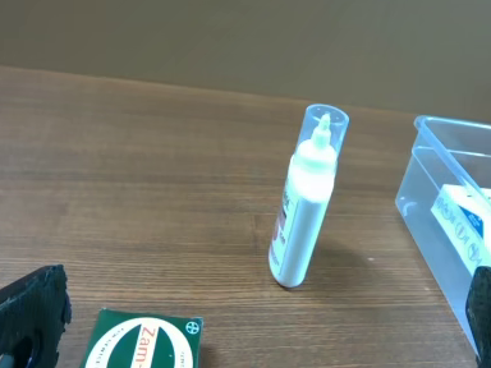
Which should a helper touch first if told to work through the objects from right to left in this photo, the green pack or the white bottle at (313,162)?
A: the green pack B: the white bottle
B
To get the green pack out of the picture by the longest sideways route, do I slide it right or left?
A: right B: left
A
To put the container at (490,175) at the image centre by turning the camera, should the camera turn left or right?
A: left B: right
B
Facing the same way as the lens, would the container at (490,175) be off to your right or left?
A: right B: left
A
